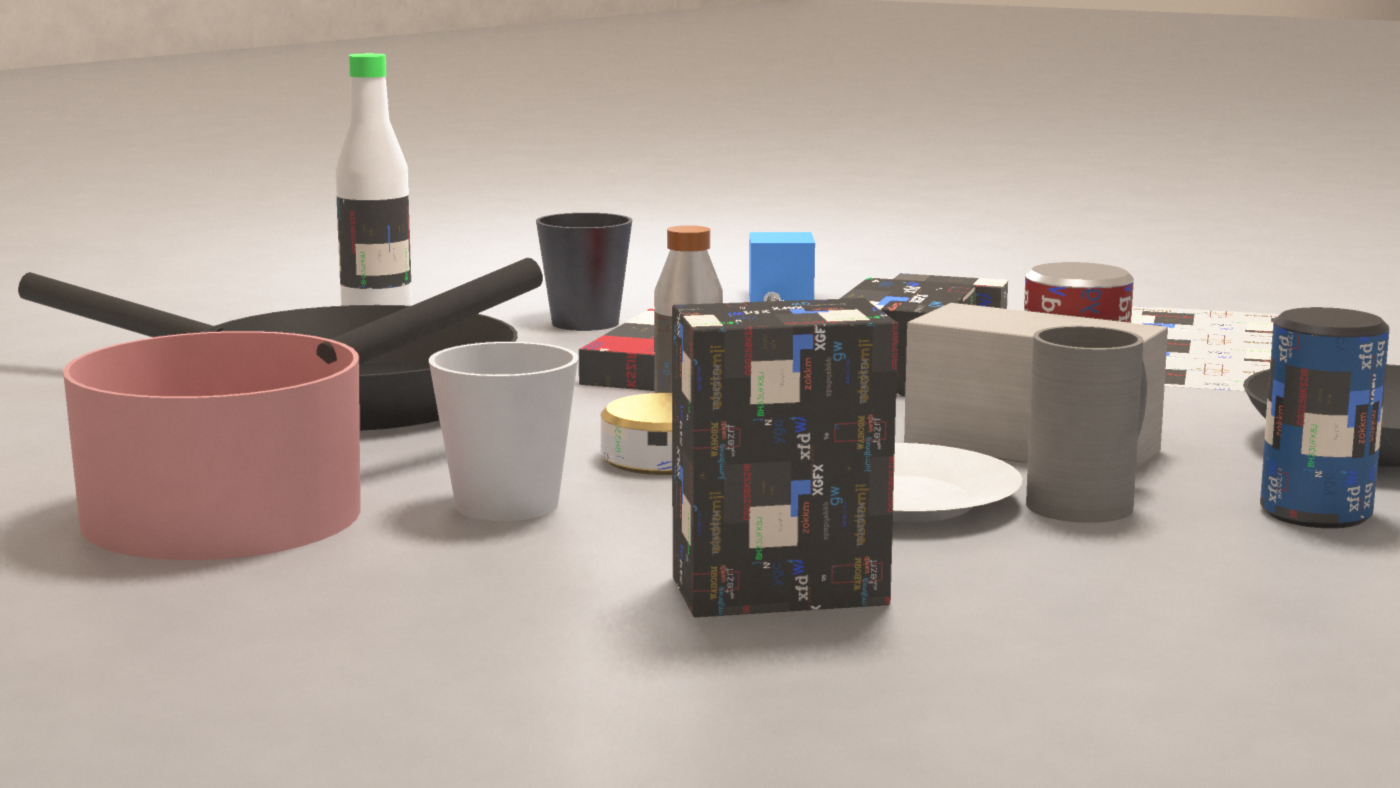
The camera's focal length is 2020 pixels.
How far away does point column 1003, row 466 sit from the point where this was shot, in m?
1.27
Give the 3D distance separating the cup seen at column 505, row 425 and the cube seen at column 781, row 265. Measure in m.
0.67
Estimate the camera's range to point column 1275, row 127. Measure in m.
3.15
